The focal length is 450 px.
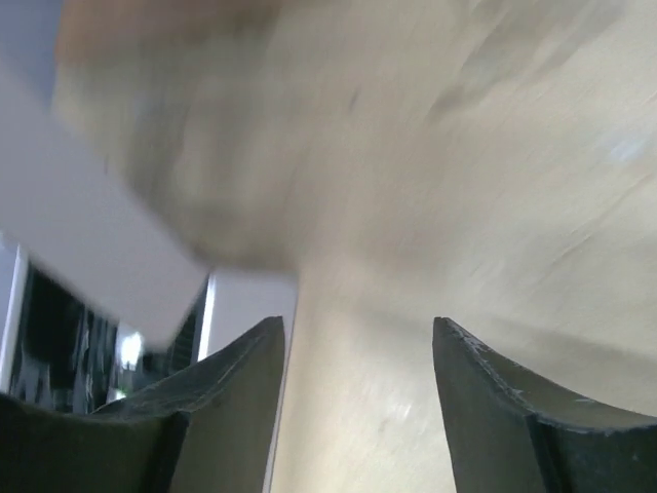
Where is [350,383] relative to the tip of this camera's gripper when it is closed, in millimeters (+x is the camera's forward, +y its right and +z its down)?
(91, 2, 46)

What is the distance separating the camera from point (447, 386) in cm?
11.7

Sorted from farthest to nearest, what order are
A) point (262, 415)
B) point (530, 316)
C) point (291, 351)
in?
1. point (291, 351)
2. point (530, 316)
3. point (262, 415)

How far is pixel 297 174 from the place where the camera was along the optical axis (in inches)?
11.20

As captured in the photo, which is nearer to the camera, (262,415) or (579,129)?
(262,415)

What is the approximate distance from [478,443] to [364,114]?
0.205m

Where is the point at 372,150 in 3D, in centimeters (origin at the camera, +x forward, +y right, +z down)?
(24.8, 2.5, -5.3)

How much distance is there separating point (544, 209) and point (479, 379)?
124mm

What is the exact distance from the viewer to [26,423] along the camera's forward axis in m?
0.039

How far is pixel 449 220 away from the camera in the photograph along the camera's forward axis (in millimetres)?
213

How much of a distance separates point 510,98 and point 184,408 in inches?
7.55

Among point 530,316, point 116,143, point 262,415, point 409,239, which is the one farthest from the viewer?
point 116,143

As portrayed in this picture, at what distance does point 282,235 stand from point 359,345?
0.292 ft

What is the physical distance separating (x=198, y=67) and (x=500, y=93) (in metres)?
0.261

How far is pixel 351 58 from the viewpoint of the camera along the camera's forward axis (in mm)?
266

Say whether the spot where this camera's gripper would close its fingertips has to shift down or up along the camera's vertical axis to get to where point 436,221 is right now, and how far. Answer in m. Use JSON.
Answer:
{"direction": "up", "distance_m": 0.041}

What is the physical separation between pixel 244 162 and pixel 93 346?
6.59 inches

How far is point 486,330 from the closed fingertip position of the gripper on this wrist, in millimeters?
78

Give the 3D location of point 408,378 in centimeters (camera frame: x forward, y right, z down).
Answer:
(21.7, 4.0, 6.5)

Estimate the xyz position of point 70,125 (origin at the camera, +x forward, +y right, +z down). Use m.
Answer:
(0.529, -0.292, -0.137)

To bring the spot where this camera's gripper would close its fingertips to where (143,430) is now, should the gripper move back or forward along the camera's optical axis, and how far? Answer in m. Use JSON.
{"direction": "back", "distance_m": 0.095}

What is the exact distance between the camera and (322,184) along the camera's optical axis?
269 millimetres

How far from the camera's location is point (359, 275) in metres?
0.244

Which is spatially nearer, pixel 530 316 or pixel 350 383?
pixel 530 316

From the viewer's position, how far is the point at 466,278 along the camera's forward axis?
204 millimetres

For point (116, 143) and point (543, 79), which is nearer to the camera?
point (543, 79)

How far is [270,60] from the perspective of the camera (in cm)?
31.5
